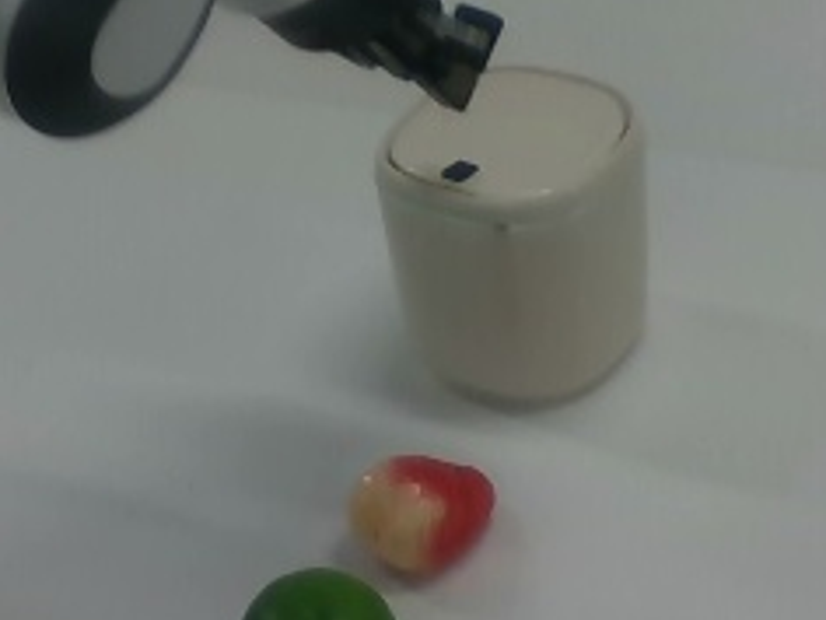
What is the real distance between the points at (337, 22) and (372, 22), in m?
0.02
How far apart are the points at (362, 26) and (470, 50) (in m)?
0.06
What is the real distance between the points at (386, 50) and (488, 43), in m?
0.05
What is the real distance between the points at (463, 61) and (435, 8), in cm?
2.7
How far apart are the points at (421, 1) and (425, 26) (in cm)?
1.1
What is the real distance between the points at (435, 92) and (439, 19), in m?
0.09
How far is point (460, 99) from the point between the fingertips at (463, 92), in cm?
1.4
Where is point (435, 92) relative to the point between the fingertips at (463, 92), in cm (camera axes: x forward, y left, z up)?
-2.3, 1.5, -0.1
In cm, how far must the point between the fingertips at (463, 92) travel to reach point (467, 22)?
9.6
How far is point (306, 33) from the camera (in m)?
0.93
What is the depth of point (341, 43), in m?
0.94
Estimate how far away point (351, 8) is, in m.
0.92
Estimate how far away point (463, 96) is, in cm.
104.2
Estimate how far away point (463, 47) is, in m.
0.96
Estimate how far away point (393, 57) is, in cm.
97.5
